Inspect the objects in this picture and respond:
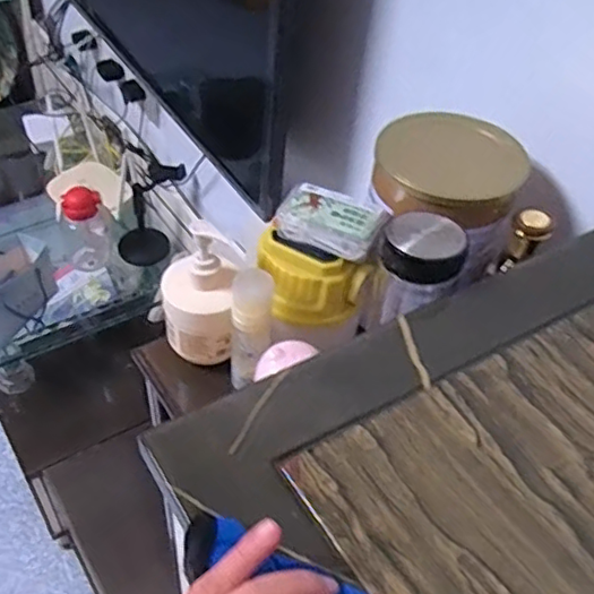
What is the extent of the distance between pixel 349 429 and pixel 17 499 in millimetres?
1369

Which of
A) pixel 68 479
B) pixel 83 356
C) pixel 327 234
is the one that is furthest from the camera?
pixel 83 356

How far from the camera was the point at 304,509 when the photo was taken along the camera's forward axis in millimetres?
398

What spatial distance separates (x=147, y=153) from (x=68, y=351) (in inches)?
19.88

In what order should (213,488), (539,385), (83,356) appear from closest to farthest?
1. (213,488)
2. (539,385)
3. (83,356)

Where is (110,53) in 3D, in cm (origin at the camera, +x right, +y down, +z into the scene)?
(-40.3, -51.9, 148.2)

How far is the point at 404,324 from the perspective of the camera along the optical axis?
1.680 feet

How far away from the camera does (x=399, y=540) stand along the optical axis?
1.288ft

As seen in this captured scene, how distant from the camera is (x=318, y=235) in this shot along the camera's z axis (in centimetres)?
58.7

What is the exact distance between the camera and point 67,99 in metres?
1.795

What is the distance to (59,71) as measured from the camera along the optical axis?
1599mm

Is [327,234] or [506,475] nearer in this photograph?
[506,475]

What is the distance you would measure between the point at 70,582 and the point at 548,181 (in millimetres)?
1297

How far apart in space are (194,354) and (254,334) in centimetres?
7.7

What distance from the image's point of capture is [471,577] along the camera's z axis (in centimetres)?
38.1

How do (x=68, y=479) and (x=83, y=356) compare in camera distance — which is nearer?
(x=68, y=479)

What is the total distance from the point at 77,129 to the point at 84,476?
83.9 centimetres

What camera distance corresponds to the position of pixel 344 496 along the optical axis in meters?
0.409

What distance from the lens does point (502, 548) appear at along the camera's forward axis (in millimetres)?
394

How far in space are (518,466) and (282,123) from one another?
21.78 inches

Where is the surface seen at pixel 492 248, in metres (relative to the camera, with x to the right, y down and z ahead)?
(0.173, -0.042, 0.630)

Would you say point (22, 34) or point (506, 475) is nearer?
point (506, 475)

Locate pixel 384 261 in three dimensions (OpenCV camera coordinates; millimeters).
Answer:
(68, -27, 549)
